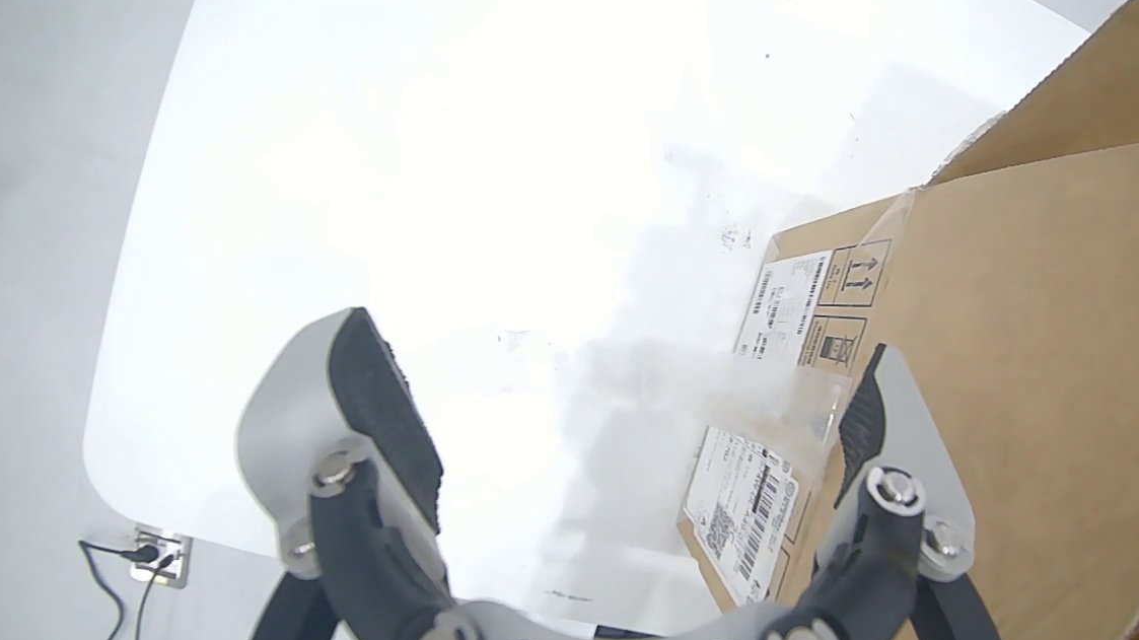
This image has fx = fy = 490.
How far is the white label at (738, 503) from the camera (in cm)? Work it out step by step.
Physical span ≈ 7.7 cm
Opposite edges: (718, 571), (757, 445)
Apparent span = √((757 - 718)² + (571 - 445)²) = 132 px
Depth = focal length × physical span / apparent span = 490 × 7.7 / 132 = 28.6 cm
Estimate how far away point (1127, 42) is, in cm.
13.8
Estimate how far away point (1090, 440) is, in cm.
11.5
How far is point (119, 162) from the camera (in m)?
0.81
